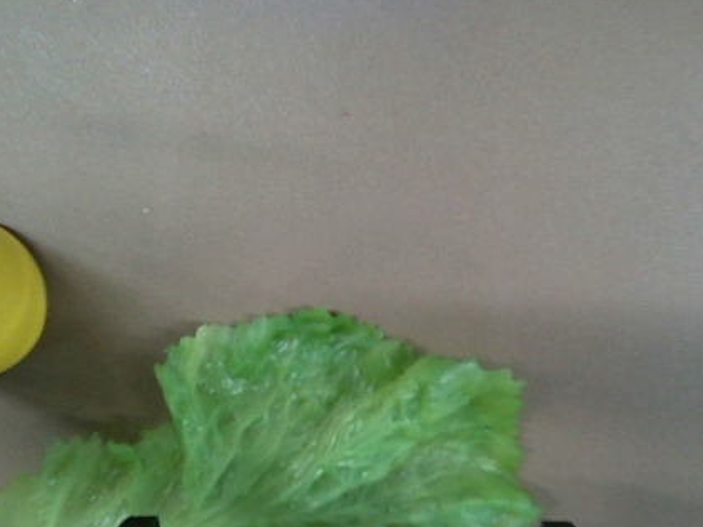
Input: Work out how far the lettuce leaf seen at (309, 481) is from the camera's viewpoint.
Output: Roughly 17.8 cm.
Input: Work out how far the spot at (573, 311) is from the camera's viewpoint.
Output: Roughly 18.9 cm.
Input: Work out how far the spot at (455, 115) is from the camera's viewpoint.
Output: Roughly 18.6 cm.
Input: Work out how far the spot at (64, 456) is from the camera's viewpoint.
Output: Roughly 18.4 cm.
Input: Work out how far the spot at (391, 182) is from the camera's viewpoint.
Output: Roughly 18.9 cm.
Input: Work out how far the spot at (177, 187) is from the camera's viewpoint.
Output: Roughly 19.3 cm.
